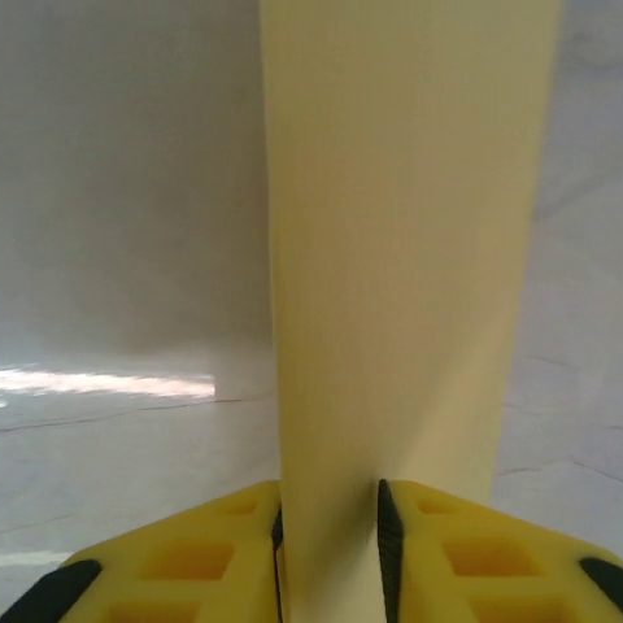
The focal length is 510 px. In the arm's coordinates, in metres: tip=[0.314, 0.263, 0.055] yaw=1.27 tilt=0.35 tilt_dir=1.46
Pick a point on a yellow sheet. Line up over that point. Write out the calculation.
Yellow sheet: at (405, 104)
Spot straight below the gripper: (279, 392)
Gap right in the image ~ 0.029 m
Gap up in the image ~ 0.068 m
Image right, in the arm's axes = (cos(yaw), sin(yaw)) = (cos(1.27), sin(1.27)) = (0.296, 0.955)
Image up, in the arm's axes = (-sin(yaw), cos(yaw)) = (-0.955, 0.296)
Move = gap right * image right + gap up * image up = 0.029 * (0.296, 0.955) + 0.068 * (-0.955, 0.296) = (-0.056, 0.048) m
Goal = tip + move = (0.314, 0.263) + (-0.056, 0.048) = (0.258, 0.311) m
Length of the move = sqrt((-0.056)**2 + 0.048**2) = 0.074 m
Lined up before moving (within 0.02 m)? 0.074 >= 0.02, so no
